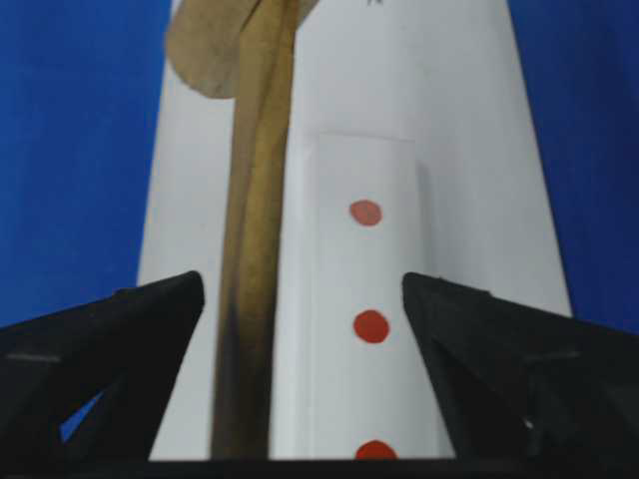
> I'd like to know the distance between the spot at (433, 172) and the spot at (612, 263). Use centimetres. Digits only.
11.0
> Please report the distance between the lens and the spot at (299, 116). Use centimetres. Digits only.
37.7
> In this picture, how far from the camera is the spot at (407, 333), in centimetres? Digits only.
30.3
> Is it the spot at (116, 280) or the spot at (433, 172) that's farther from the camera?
spot at (433, 172)
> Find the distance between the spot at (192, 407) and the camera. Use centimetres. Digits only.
29.5
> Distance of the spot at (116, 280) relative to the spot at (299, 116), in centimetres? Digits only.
14.0
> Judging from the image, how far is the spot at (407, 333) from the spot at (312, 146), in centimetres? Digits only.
12.1
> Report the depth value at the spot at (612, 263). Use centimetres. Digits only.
35.6
